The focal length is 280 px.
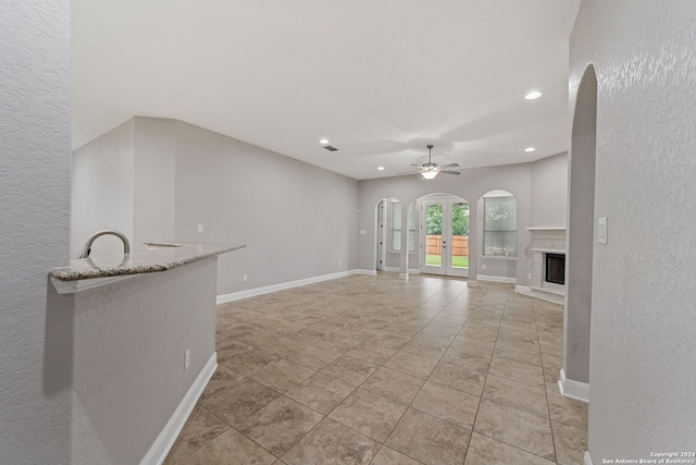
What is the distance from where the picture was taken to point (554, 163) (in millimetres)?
5746

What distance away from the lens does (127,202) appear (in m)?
4.16

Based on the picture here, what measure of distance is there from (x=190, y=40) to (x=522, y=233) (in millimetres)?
6826

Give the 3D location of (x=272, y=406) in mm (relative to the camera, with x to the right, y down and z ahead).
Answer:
(-538, 1239, 2002)

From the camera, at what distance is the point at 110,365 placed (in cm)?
111

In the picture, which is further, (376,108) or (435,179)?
(435,179)

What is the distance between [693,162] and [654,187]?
22cm

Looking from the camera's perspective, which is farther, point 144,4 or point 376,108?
point 376,108

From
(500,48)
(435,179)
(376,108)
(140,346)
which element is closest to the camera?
(140,346)

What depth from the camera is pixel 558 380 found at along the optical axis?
2.41 metres

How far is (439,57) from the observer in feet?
8.45

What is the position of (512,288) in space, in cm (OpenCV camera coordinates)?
(390, 131, 665)

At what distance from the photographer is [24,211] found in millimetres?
803

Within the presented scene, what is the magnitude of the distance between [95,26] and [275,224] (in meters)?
3.87

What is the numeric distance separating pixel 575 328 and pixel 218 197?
485 centimetres

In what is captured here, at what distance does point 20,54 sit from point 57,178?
345mm

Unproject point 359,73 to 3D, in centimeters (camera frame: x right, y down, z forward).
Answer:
(12, -162, 286)

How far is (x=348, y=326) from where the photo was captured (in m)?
3.76

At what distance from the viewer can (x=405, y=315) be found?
430 centimetres

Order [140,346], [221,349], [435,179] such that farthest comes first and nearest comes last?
[435,179], [221,349], [140,346]

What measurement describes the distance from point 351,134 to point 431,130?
4.12 feet

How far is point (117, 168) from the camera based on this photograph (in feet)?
14.6
